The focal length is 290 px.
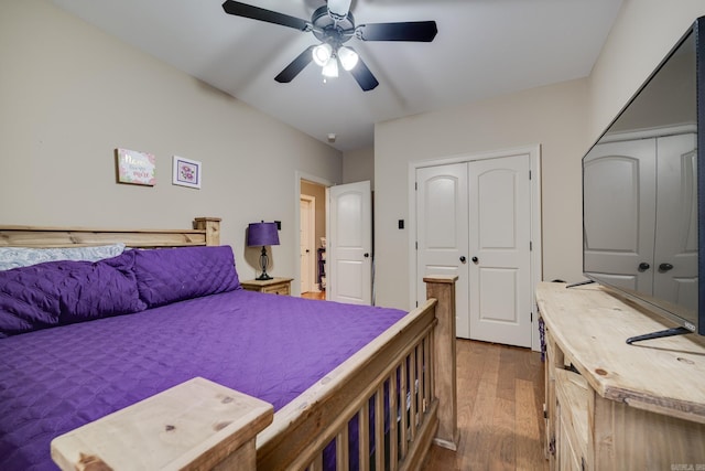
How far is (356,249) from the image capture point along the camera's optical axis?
4.22 meters

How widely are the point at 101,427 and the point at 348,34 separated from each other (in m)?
2.09

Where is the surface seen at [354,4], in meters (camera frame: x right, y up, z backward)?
(0.01, 1.42, -1.81)

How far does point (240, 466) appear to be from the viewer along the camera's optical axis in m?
0.35

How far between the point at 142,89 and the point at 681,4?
10.3ft

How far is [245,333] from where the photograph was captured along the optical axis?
4.05 feet

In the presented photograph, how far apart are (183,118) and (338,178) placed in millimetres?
2573

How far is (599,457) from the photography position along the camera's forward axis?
1.91 feet

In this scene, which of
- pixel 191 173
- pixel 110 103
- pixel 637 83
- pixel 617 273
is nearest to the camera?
pixel 617 273

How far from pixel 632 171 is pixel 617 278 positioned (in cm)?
44

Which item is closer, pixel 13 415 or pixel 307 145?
pixel 13 415

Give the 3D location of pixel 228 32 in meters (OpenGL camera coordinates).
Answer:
(-0.87, 1.43, -2.06)

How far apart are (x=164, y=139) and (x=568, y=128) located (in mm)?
3536

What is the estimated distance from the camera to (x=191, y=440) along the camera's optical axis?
1.01 ft

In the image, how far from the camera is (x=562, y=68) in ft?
8.20

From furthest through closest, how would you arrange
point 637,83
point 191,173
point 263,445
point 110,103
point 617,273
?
point 191,173 → point 110,103 → point 637,83 → point 617,273 → point 263,445

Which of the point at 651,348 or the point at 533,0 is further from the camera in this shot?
the point at 533,0

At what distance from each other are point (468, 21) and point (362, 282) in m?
3.07

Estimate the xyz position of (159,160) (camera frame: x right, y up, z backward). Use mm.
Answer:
(-1540, 597, -2334)

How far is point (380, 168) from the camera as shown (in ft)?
12.1

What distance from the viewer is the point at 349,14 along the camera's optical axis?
174 cm

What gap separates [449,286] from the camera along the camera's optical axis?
60.9 inches

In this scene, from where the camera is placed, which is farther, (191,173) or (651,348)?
(191,173)
